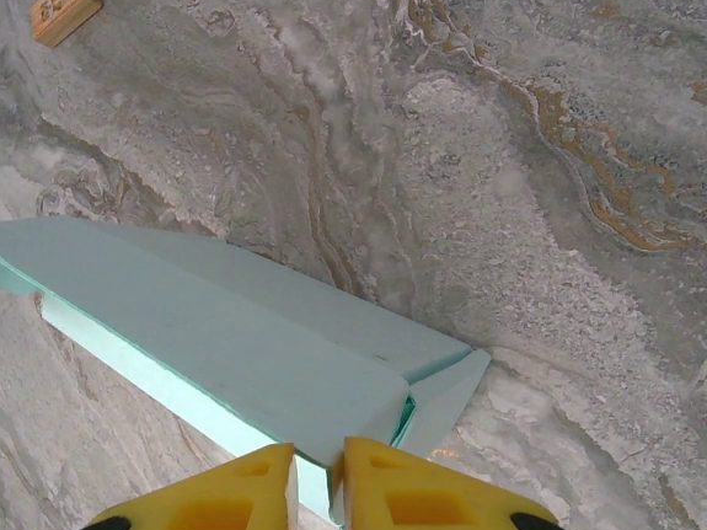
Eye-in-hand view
Question: How much more must the gripper move forward for its fingers to be level with the small wooden block @ (58,14)? Roughly is fine.
Answer: 321 millimetres from the fingertips.

Question: To center the small wooden block @ (58,14) on the gripper's axis, what sideways and vertical motion is required? Roughly is fine.
Answer: 184 millimetres to the left and 100 millimetres up to line up with the small wooden block @ (58,14).

